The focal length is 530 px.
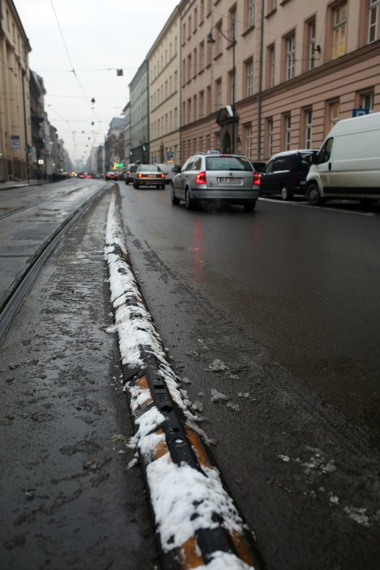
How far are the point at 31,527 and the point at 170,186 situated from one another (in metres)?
40.1

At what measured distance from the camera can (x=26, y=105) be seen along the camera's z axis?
224 ft

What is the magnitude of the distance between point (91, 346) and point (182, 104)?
53072 mm

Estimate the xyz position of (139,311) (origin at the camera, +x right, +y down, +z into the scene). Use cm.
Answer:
(-38, 20, 399)

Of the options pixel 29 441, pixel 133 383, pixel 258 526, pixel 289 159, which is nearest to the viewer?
pixel 258 526

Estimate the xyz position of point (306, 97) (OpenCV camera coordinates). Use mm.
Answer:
(5648, -9081, 25672)

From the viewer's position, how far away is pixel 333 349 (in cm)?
342

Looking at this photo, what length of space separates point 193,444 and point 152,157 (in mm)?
68184

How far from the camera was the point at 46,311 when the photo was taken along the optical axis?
4281 mm

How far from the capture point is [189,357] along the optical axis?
10.6 feet

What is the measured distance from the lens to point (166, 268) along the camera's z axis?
627cm

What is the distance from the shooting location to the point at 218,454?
6.88 ft

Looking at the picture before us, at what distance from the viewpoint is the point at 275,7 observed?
2920 centimetres

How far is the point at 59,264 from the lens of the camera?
6543mm

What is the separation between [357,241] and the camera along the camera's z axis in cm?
866

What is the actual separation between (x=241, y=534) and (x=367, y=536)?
15.5 inches

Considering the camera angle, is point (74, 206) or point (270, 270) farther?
point (74, 206)

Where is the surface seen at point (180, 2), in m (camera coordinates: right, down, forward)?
(-0.92, -27.15, 50.94)

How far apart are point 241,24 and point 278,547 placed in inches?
1483

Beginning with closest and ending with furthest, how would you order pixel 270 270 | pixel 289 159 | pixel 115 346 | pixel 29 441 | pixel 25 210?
pixel 29 441 < pixel 115 346 < pixel 270 270 < pixel 25 210 < pixel 289 159

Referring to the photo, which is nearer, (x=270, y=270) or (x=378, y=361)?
(x=378, y=361)

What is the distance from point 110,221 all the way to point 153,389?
890 centimetres

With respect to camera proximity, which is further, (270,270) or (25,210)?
(25,210)
